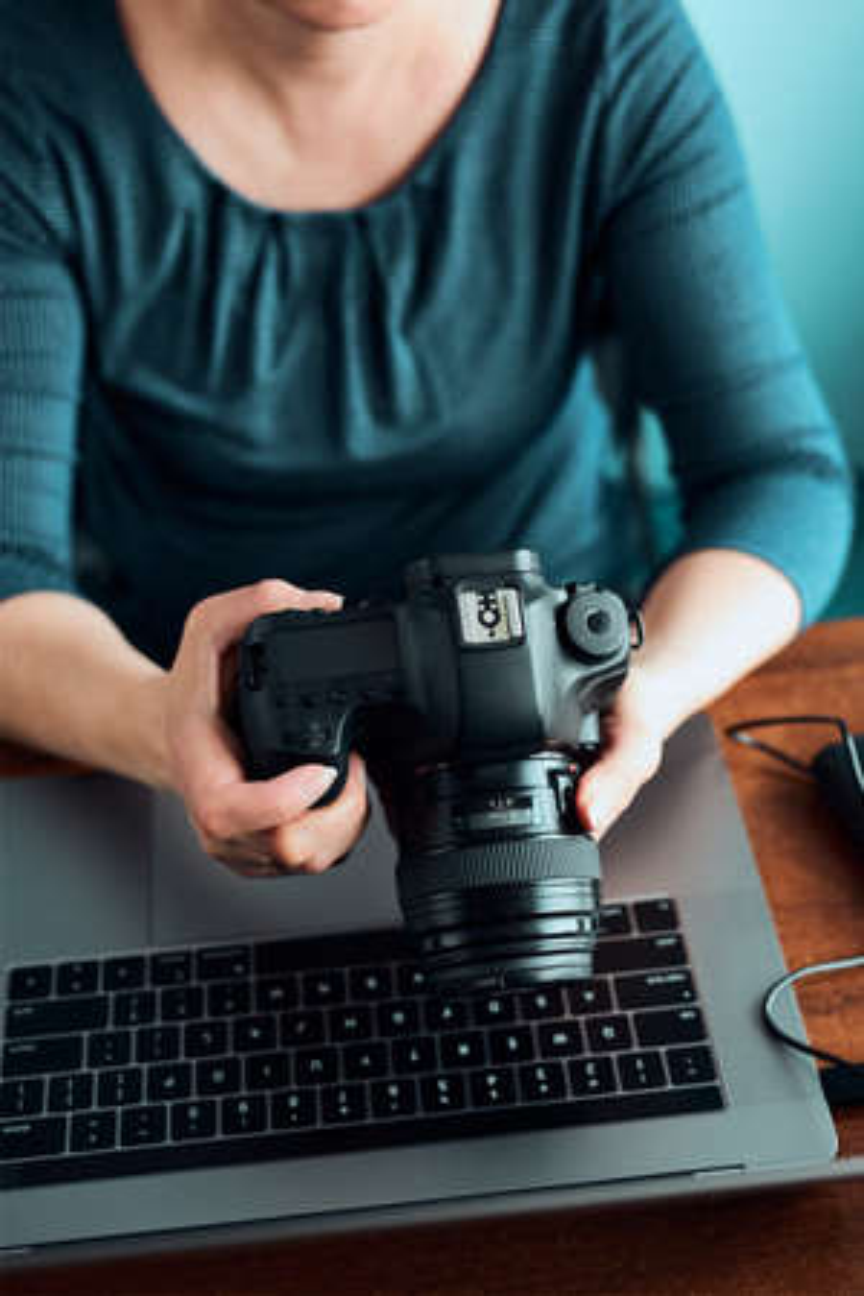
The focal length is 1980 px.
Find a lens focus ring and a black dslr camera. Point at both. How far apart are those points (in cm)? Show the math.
Lens focus ring: pixel (496, 865), depth ≈ 69.8 cm
Black dslr camera: pixel (462, 747), depth ≈ 69.7 cm
Difference across the image ≈ 4.4 cm
Depth difference = 69.8 − 69.7 = 0.1 cm
Total distance = √(difference across the image² + depth difference²) = √(4.4² + 0.1²) = 4.4 cm
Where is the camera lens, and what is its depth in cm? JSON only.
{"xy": [499, 874], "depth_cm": 69.7}
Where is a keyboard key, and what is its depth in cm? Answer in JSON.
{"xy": [640, 954], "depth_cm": 78.2}
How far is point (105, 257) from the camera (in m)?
0.942
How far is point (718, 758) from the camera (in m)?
0.849
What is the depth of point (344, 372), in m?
0.957
